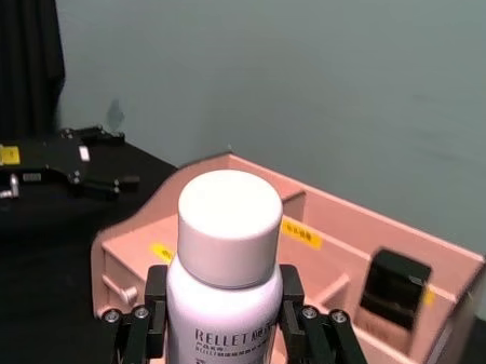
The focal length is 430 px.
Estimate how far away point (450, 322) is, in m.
0.262
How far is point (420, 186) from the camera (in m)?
0.493
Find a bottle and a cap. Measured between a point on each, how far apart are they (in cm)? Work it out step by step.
Bottle: pixel (223, 275), depth ≈ 12.8 cm
Cap: pixel (230, 209), depth ≈ 13.1 cm
Difference across the image ≈ 2.0 cm
Depth difference = 13.1 - 12.8 = 0.3 cm
Straight-line distance = sqrt(difference across the image^2 + depth difference^2) = sqrt(2.0^2 + 0.3^2) = 2.0 cm
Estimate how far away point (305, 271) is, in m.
0.381
